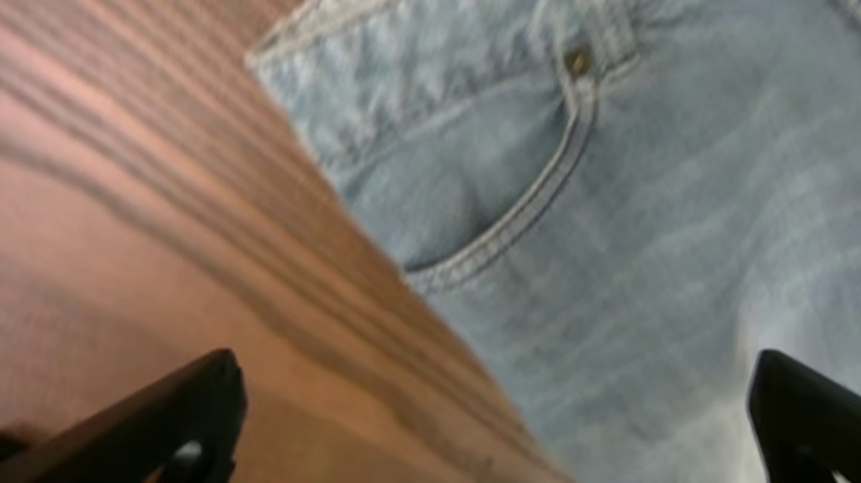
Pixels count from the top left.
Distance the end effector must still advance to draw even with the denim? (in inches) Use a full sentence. The gripper's remaining advance to be level with the denim is 4.9 in.
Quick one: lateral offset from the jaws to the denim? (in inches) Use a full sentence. The left/right displacement of the denim relative to the tool tip is 3.7 in to the right.
